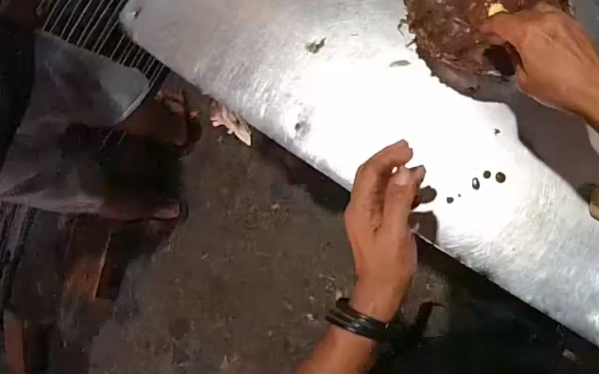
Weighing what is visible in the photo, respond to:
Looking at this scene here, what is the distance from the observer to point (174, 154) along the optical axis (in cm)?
146.0

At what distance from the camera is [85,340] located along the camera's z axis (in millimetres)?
1463

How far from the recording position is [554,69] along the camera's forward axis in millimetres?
280

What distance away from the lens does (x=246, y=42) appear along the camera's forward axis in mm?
556

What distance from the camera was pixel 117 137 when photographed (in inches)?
53.92

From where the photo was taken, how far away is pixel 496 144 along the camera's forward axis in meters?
0.445

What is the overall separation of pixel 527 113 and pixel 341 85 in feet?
0.725

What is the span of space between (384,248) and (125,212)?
127.1cm

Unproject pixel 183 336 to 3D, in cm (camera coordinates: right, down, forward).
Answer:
(-41.8, 47.3, 136.7)

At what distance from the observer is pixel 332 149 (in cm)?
50.1

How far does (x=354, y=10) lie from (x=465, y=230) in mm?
305

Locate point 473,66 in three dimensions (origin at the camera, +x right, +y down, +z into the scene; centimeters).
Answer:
(17.2, -12.8, 41.0)

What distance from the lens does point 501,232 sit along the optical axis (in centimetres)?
43.2

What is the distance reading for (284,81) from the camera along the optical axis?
53.3 centimetres

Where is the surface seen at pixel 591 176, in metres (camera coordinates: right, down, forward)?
(0.316, -0.016, 0.397)

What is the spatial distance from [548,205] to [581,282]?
3.86 inches
